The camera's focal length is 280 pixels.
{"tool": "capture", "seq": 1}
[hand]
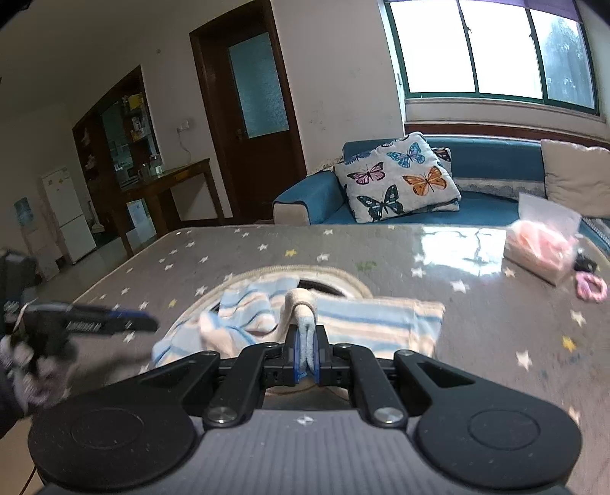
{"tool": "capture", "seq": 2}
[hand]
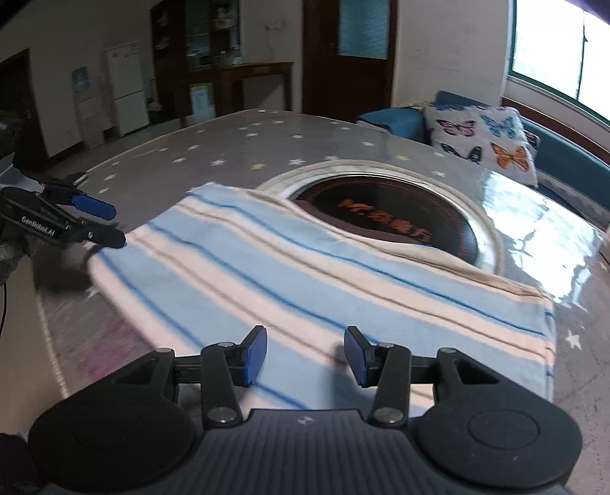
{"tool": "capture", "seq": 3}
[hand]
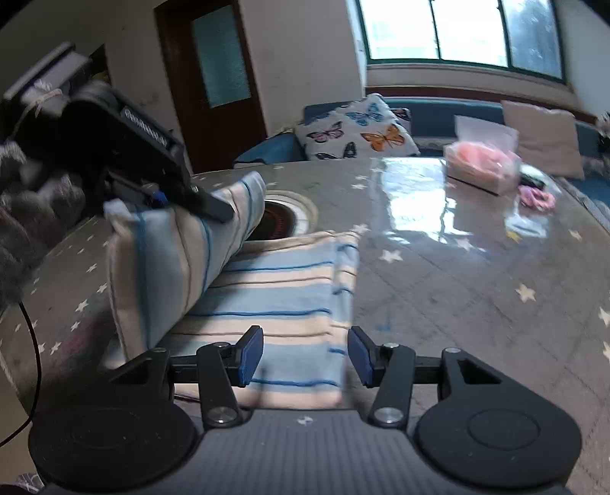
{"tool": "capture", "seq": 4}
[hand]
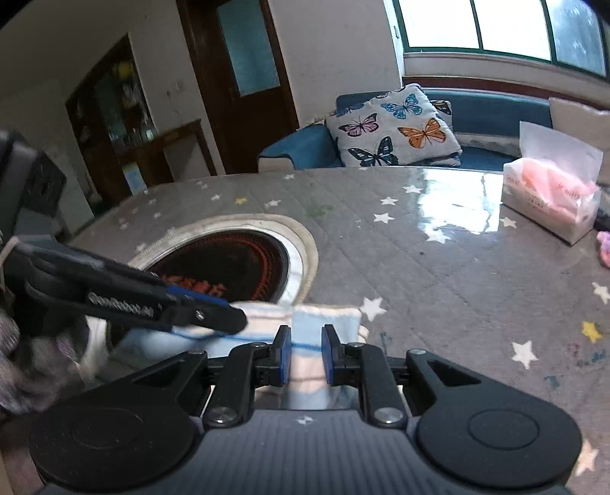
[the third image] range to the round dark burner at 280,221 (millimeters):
412
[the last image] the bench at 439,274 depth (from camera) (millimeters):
233
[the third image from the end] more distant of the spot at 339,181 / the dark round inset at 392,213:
spot at 339,181
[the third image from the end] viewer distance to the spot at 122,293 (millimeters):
210
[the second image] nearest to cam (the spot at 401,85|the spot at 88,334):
spot at 88,334
